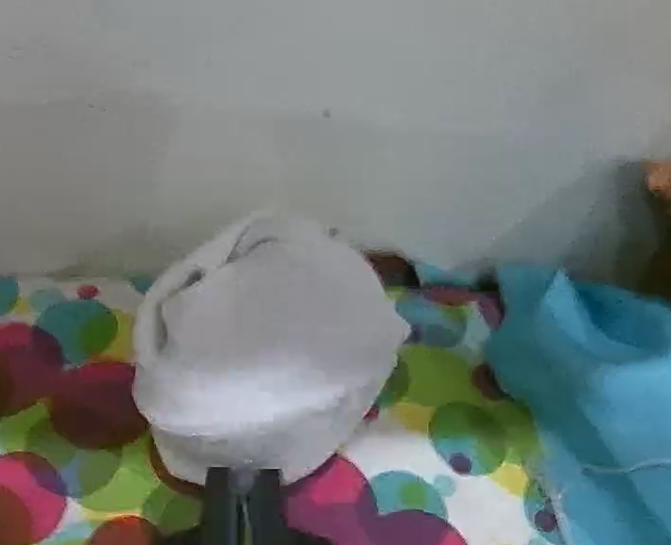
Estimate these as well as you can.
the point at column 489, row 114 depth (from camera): 7 in.
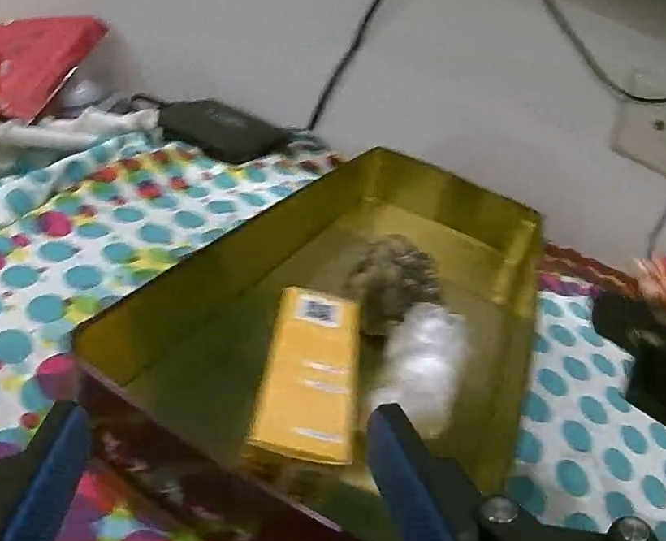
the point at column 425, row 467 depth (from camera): 4 in.
